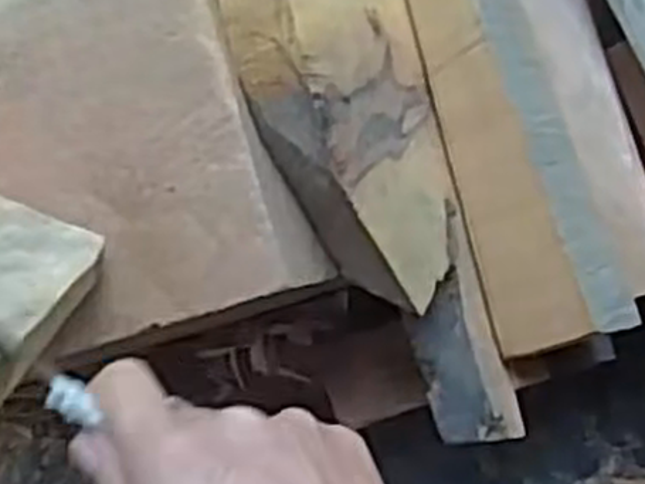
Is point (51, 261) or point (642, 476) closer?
point (51, 261)

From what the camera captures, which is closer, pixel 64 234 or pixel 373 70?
pixel 64 234

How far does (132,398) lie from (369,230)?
152 millimetres

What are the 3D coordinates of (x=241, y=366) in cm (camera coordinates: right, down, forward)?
(-4.6, 7.2, 64.3)

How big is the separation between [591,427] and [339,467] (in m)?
0.332

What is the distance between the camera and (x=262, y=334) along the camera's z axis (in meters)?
0.643

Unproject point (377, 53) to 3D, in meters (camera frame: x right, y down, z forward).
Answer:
(0.027, -0.092, 0.527)

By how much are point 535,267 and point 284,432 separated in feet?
0.652

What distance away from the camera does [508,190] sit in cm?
52.2

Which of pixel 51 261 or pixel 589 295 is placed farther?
pixel 589 295

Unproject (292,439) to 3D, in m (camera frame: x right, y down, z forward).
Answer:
(-0.009, 0.064, 0.357)

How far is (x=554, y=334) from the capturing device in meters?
0.507

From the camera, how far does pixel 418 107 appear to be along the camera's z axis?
0.539m

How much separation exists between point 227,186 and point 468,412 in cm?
15.9

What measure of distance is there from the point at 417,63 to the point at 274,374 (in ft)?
0.672

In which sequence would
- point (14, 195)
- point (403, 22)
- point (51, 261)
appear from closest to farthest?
point (51, 261) < point (14, 195) < point (403, 22)

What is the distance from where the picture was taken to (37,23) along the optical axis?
49.5 cm

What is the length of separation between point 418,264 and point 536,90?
11.8 centimetres

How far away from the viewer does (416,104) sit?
0.537m

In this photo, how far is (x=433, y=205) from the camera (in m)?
0.521

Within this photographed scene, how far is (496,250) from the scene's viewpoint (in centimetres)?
52.8

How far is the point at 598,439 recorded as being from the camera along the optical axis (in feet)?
2.122

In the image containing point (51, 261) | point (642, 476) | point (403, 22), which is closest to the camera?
point (51, 261)
